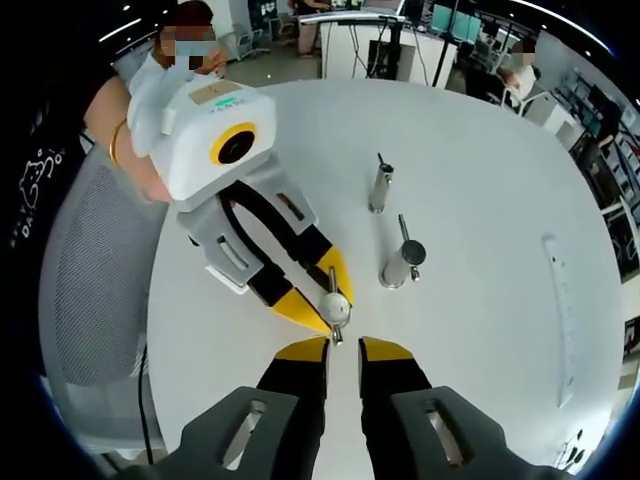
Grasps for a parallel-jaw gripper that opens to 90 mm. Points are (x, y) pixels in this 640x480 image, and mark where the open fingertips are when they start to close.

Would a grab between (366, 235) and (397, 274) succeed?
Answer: No

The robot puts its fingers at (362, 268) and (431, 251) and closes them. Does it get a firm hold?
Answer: Yes

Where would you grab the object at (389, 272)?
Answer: [[388, 249], [418, 289]]

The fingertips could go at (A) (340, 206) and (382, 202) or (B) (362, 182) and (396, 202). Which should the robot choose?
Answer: B

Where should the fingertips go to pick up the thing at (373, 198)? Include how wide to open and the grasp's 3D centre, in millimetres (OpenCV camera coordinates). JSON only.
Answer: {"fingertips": [[361, 190], [398, 185]], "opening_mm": 39, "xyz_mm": [47, -56, 201]}

